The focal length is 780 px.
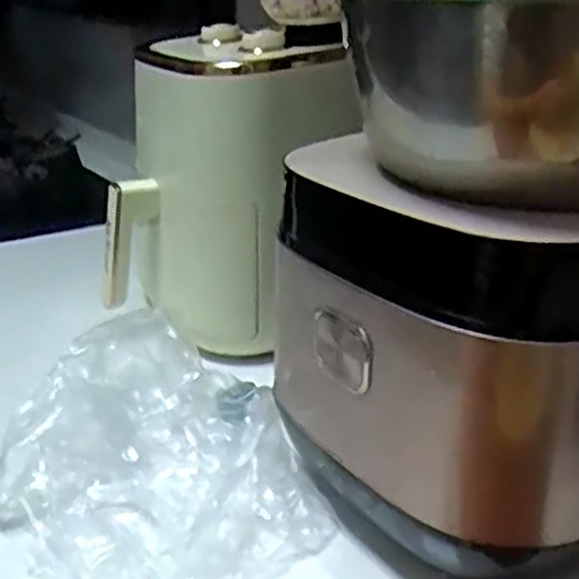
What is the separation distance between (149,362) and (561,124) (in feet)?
1.214

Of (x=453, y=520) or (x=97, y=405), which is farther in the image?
(x=97, y=405)

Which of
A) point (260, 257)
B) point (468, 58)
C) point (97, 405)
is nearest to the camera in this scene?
point (468, 58)

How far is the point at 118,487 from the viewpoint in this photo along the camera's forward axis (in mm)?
543

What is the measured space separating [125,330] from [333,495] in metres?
0.229

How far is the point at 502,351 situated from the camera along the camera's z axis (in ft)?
1.332

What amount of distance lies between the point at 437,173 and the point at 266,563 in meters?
0.262

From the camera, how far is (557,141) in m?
0.403

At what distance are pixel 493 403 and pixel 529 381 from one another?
25mm

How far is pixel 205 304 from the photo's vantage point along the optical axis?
75.5 cm

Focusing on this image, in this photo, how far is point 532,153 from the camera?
16.12 inches

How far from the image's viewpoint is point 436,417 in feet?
1.490

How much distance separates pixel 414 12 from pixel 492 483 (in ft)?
0.839

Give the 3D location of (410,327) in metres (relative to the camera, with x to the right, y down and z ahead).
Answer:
(0.068, 0.022, 0.445)

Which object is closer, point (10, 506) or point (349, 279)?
point (349, 279)

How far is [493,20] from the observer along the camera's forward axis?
38.3 centimetres

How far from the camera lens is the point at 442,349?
432 mm

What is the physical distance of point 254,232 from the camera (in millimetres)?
704

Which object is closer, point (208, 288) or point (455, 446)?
point (455, 446)

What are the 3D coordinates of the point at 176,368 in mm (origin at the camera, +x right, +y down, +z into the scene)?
(-93, 65, 638)

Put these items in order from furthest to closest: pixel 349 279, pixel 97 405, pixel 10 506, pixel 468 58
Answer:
pixel 97 405
pixel 10 506
pixel 349 279
pixel 468 58

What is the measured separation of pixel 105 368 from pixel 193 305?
155 mm

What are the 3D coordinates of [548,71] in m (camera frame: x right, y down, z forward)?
(0.127, -0.107, 0.387)
